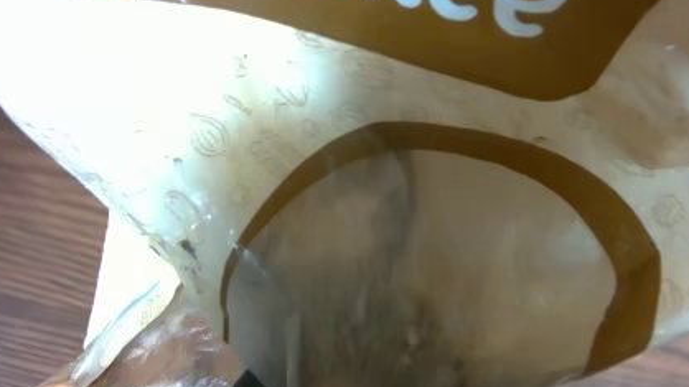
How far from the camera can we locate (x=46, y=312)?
0.793 ft

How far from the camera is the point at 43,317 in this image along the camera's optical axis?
242 millimetres

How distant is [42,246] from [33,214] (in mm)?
14

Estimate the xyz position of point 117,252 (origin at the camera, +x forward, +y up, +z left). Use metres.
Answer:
(0.231, -0.025, 0.093)

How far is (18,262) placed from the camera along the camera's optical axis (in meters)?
0.244

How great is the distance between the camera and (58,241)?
0.239 meters

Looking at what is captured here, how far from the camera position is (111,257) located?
0.761ft

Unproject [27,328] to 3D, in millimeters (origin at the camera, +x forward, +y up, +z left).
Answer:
(244, -59, 137)

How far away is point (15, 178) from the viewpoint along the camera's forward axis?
0.243m

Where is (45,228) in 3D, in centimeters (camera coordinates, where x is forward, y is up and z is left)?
(24.1, -1.5, 12.8)

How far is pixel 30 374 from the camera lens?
24.4 centimetres

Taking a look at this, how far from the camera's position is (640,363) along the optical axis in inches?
7.26

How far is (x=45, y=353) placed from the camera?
0.795 ft
